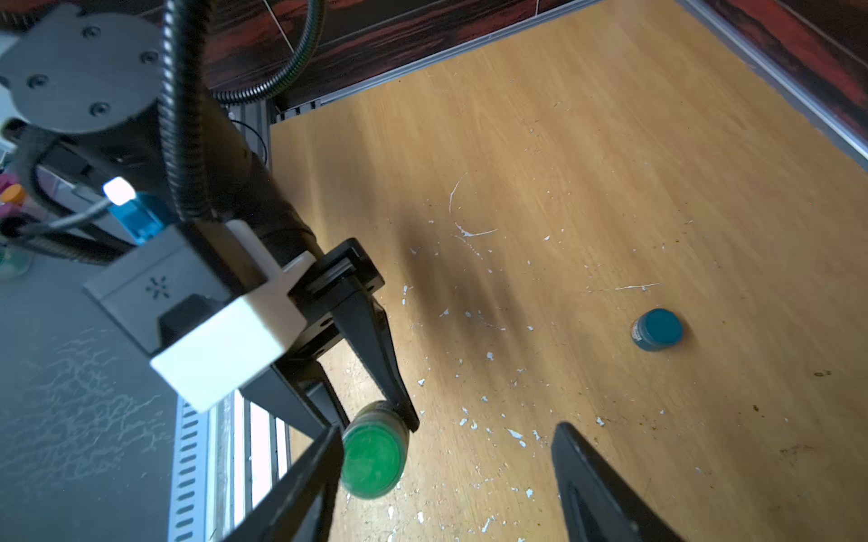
Input: pointing at the green lid: required horizontal and vertical move
(Unit: centimetres) Round it. Just the number. Positive means right and down.
Output: [-3, 4]
Input: The small teal-blue jar: left or right of the hand?
Output: right
Input: Robot, how far forward along the gripper's pointing direction is the green lid from your fingertips, in centimetres? Round it. Just the number.
Output: 3
Input: How far away along the pointing direction is the small teal-blue jar from the gripper fingertips, in centimetres? Round it. Just the number.
Output: 17
